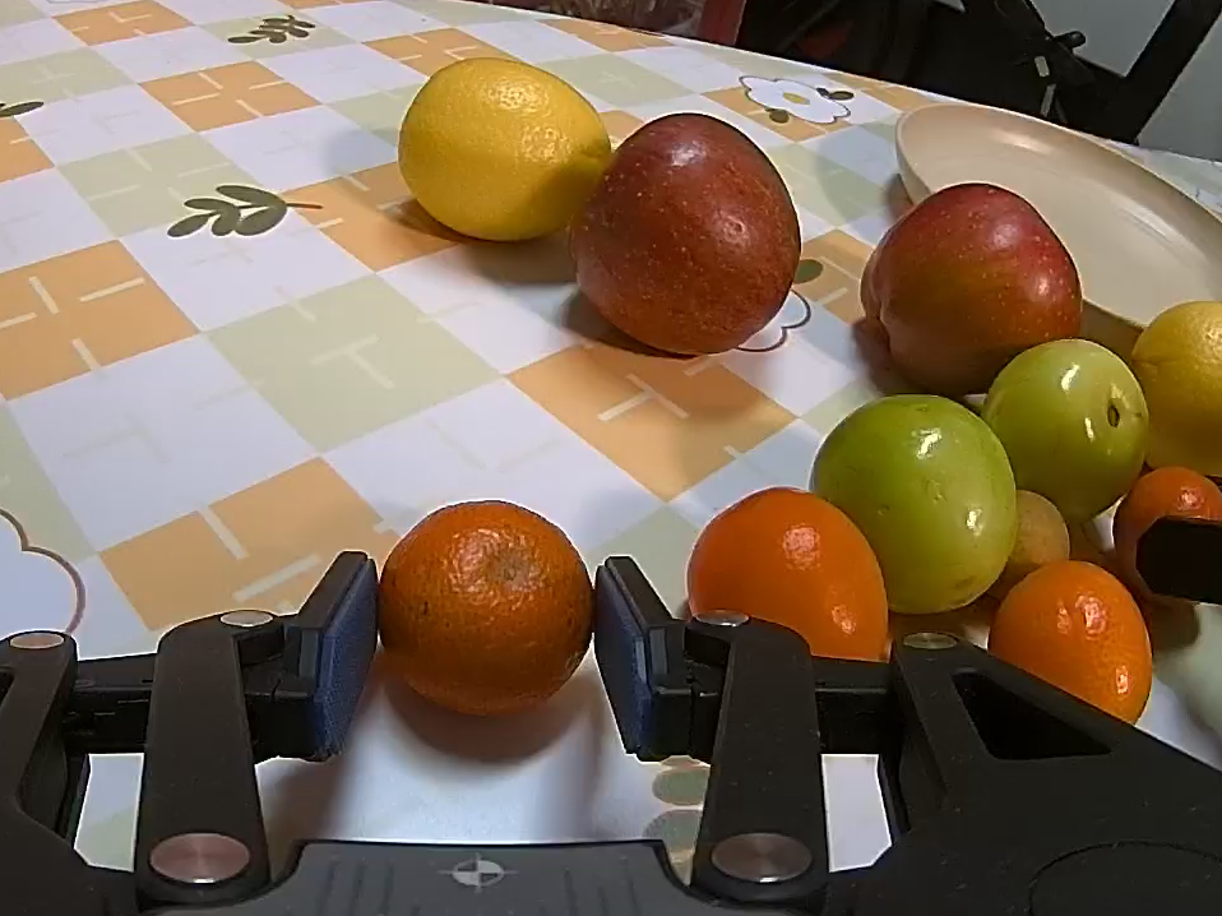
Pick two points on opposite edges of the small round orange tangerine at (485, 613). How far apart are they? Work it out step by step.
Real size: about 3.5 cm
Edge pixels: (485, 500), (485, 716)
Size in the image = 716 - 500 = 216 px
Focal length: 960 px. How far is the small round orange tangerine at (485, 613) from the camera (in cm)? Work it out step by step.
Depth = focal length * real size / size in the image = 960 * 3.5 / 216 = 15.6 cm
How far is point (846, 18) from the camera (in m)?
1.32
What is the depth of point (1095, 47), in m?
1.24
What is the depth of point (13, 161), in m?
0.31
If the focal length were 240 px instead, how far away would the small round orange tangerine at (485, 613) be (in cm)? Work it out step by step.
Depth = focal length * real size / size in the image = 240 * 3.5 / 216 = 3.9 cm
